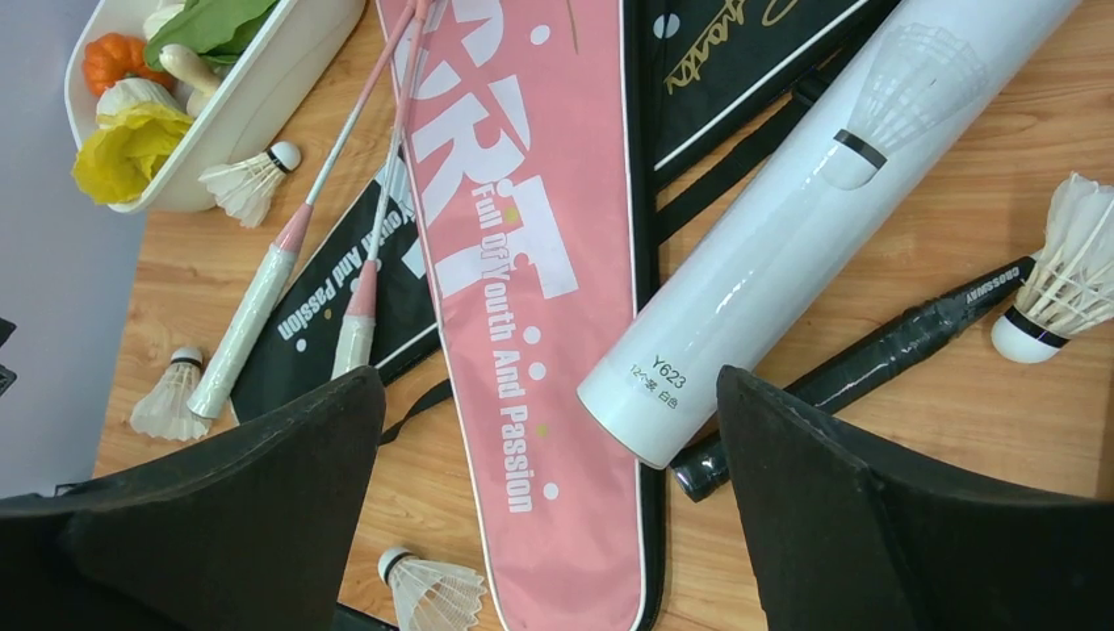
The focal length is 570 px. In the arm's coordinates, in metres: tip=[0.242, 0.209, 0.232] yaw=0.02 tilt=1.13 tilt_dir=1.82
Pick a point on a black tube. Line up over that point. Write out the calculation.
Black tube: pixel (907, 341)
Going straight down, the gripper lands at: (675, 402)
Error right in the image ≈ 0.107 m
Error up in the image ≈ 0.029 m
Image right, in the arm's axes = (cos(yaw), sin(yaw)) = (cos(0.02), sin(0.02)) = (1.000, 0.020)
Image up, in the arm's axes = (-sin(yaw), cos(yaw)) = (-0.020, 1.000)
Move = error right · image right + error up · image up = 0.107 · (1.000, 0.020) + 0.029 · (-0.020, 1.000) = (0.106, 0.031) m
Target = tip + move = (0.242, 0.209) + (0.106, 0.031) = (0.348, 0.240) m
Distance to move = √(0.106² + 0.031²) = 0.110 m
Already lined up (within 0.02 m)? 0.110 ≥ 0.02, so no
